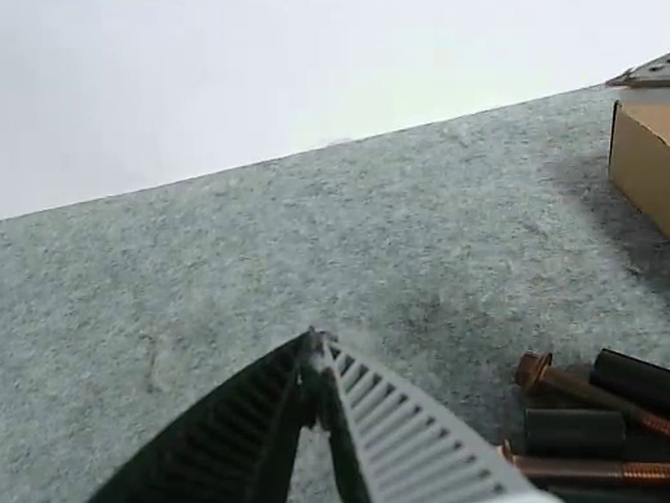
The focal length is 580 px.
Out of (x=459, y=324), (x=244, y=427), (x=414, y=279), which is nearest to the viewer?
(x=244, y=427)

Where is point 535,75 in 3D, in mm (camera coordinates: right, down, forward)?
(153, -134, 443)

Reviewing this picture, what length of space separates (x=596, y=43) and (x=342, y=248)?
26.1cm

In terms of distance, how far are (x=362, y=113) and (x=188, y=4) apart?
0.142 m

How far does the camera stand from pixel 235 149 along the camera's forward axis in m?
0.452

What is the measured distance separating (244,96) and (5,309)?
0.211 metres

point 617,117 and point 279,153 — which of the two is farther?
point 279,153

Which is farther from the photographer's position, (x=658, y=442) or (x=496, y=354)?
(x=496, y=354)

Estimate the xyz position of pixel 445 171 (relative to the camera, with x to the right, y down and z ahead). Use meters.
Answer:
(0.074, -0.054, 0.392)

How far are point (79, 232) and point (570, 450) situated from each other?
0.352 metres

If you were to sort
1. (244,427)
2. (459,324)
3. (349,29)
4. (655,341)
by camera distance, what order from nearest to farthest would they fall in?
(244,427) < (655,341) < (459,324) < (349,29)

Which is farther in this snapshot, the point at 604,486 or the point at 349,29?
the point at 349,29

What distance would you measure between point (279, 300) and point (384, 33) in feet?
0.708

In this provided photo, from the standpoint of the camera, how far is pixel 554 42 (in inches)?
16.96

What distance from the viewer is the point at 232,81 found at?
0.423 metres

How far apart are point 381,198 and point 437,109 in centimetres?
11.4

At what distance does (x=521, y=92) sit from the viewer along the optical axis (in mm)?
449

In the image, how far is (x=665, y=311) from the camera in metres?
0.258

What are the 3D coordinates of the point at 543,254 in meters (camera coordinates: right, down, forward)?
(0.110, 0.002, 0.306)

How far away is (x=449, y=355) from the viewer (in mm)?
263

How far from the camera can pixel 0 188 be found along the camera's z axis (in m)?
0.451

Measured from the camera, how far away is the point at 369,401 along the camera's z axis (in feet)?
0.351

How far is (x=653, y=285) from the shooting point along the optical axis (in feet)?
0.894
